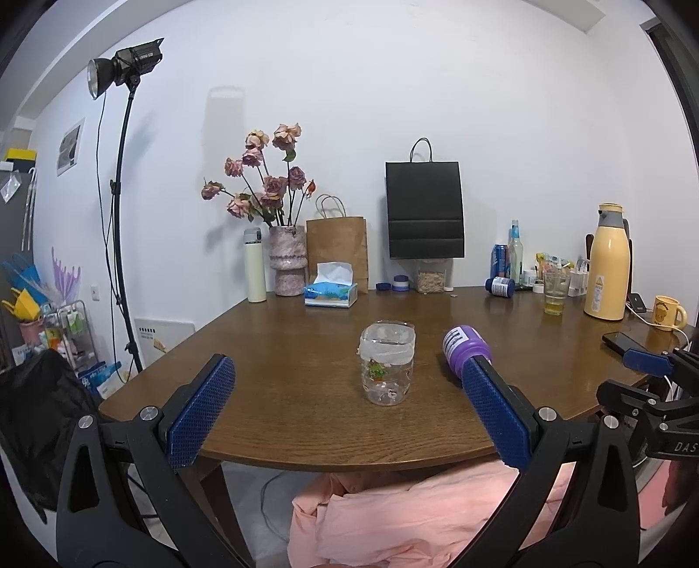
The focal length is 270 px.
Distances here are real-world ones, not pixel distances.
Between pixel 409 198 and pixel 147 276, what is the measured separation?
1190 millimetres

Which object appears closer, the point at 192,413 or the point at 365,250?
the point at 192,413

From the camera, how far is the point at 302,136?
0.90m

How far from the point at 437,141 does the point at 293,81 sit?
0.62 meters

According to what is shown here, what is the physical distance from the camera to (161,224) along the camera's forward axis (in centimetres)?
97.4

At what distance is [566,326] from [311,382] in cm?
59.5

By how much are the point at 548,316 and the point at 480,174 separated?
1.969ft

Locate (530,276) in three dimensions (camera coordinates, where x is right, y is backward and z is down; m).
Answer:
(0.726, -0.888, -0.006)

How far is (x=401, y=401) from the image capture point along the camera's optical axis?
30.5 centimetres

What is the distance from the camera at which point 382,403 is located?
0.30 metres

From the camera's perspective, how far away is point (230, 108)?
34.95 inches

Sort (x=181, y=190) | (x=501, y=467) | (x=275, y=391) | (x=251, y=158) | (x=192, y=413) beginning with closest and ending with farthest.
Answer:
(x=192, y=413) → (x=501, y=467) → (x=275, y=391) → (x=251, y=158) → (x=181, y=190)

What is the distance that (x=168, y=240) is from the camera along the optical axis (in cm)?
98.6

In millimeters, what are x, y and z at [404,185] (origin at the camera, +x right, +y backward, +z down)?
(184, -817, -296)

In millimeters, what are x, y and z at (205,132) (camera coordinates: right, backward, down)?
(-604, -907, -620)

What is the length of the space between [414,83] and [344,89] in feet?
0.93

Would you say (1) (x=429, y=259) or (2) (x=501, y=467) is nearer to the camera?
(2) (x=501, y=467)

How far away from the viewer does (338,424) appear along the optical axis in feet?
0.90

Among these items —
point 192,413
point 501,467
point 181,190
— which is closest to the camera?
point 192,413

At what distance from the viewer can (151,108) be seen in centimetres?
87.7

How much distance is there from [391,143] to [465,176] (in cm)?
30.5

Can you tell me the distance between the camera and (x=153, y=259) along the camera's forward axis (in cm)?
100.2

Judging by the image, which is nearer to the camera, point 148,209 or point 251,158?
point 251,158
